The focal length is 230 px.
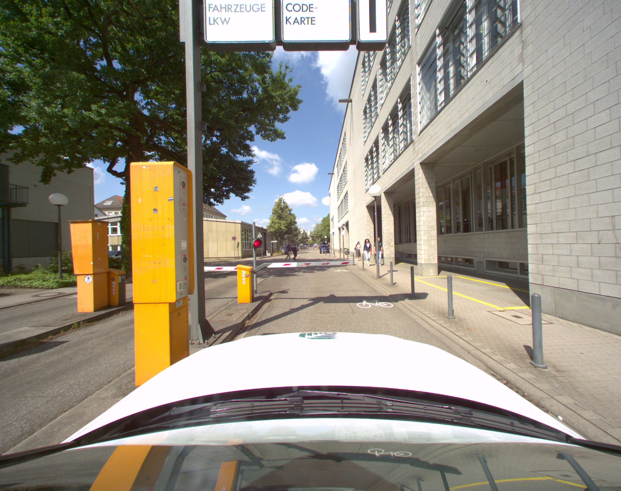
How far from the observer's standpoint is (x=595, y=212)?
12.1 feet

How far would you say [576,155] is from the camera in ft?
12.9

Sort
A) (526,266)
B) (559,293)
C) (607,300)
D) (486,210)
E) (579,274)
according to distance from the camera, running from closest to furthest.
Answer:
(607,300)
(579,274)
(559,293)
(526,266)
(486,210)

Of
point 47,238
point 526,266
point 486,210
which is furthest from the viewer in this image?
point 47,238

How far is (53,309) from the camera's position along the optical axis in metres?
6.32

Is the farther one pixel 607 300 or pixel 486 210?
pixel 486 210

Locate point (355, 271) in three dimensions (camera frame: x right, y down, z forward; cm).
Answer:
(225, 151, 1293)

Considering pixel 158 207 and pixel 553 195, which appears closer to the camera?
pixel 158 207

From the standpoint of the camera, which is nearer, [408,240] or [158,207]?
[158,207]

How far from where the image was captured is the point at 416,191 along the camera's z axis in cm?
1017

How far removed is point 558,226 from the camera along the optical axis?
424cm

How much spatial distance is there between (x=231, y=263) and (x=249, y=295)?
64.1 ft

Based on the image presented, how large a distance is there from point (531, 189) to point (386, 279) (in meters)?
5.55

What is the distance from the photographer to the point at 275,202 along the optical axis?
46144 mm

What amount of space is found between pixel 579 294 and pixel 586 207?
1452mm

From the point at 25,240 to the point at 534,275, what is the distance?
24111 millimetres

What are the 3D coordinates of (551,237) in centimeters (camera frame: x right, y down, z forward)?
(446, -12, 438)

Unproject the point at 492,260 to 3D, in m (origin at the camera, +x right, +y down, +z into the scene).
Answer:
(7.41, 0.67, 9.72)

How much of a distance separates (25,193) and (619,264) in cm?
2475

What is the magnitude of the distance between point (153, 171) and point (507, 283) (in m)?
9.62

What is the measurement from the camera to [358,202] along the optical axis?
23849 mm

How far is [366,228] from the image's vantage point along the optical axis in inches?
816

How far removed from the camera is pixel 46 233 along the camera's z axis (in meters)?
15.3
